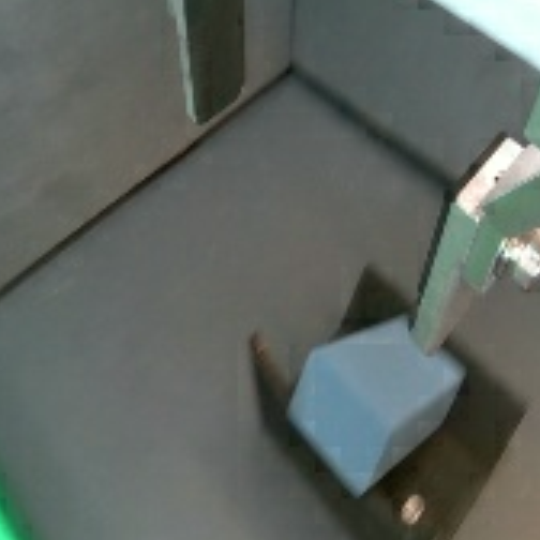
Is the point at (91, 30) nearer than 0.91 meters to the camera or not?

yes

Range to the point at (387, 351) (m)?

0.279

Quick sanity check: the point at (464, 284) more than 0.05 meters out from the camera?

yes

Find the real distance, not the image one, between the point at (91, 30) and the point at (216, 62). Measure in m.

0.324

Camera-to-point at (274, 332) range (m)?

0.365

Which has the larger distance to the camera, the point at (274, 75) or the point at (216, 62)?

point at (274, 75)

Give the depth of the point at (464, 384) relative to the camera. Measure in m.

0.301

